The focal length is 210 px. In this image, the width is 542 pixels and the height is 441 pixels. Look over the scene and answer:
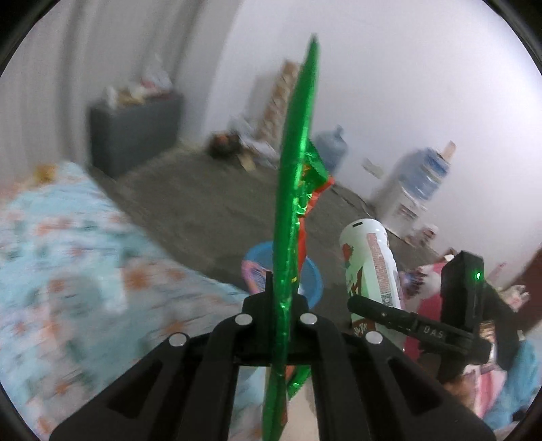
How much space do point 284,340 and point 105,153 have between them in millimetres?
1222

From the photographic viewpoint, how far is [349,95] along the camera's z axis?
1273 mm

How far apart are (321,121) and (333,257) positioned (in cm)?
107.6

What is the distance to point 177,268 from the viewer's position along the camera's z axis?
9.60 inches

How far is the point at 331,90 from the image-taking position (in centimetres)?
129.5

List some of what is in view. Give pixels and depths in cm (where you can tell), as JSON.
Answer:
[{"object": "shiny green foil snack wrapper", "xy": [293, 189]}, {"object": "grey floor", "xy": [210, 203], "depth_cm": 103.6}, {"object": "flower-patterned light blue bedspread", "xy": [78, 271]}]

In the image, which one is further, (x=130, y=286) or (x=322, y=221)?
(x=322, y=221)

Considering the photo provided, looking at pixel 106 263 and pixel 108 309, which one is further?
pixel 106 263

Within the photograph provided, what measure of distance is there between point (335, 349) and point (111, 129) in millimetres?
1137

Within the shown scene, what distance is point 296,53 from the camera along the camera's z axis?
1226 millimetres

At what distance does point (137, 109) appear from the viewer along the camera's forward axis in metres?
0.778

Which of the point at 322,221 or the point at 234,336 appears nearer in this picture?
the point at 234,336

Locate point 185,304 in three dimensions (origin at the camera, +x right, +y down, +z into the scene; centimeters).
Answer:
(-9.3, 8.2, 20.2)

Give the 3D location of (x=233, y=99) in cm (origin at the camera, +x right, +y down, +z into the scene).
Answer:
(-29.6, -99.8, 138.7)

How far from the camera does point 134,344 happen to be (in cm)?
14.6

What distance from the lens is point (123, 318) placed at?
6.22 inches

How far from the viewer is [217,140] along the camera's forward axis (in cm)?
131.1

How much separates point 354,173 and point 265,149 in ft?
2.523
